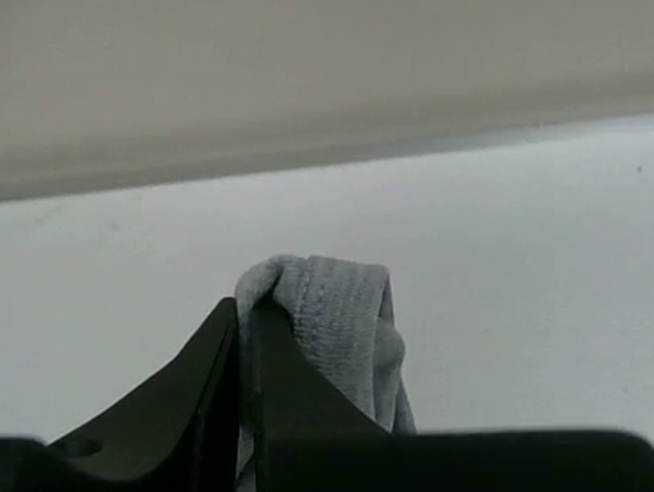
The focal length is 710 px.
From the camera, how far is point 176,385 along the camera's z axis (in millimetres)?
96

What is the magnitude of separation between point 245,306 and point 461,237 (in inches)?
16.71

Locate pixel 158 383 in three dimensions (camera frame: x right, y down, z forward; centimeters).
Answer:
(-2.4, 1.9, 9.7)

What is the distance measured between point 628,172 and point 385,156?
190mm

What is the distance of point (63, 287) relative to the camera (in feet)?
2.12

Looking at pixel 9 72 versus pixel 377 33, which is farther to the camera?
pixel 9 72

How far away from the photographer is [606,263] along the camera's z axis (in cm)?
49.7

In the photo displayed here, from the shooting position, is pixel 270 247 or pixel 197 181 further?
pixel 197 181

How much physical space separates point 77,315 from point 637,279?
45.3 centimetres

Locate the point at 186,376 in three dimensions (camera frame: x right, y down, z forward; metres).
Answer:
(-0.020, 0.019, 0.100)

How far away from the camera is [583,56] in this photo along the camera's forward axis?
1.729 feet

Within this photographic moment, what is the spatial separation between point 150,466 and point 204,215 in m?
0.58

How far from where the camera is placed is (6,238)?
0.71 m

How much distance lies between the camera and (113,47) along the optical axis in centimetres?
57.3

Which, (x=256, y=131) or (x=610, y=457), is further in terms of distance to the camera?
(x=256, y=131)

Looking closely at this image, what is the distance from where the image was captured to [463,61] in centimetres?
54.5

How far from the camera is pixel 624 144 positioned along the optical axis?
1.786 ft

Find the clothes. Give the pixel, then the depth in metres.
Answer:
(340, 322), 0.128 metres
